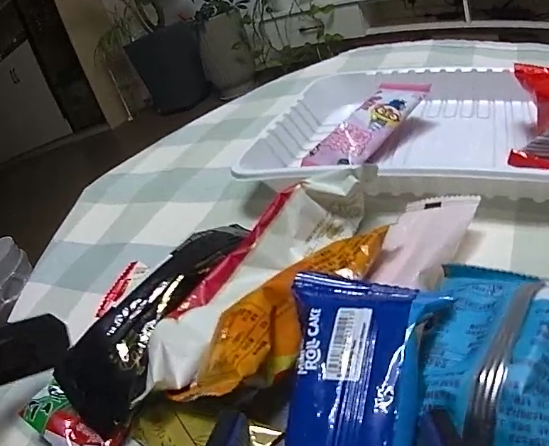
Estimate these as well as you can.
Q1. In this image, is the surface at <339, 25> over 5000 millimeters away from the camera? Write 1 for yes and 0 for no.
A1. 0

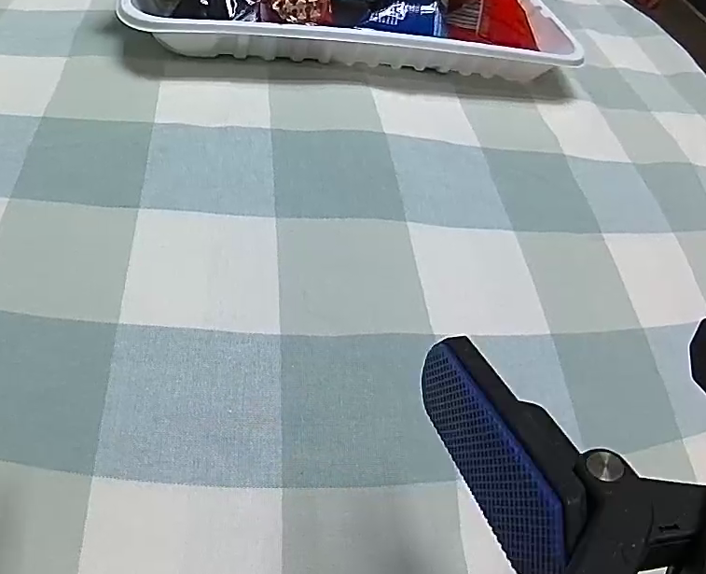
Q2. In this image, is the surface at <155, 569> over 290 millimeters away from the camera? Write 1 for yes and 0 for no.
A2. 0

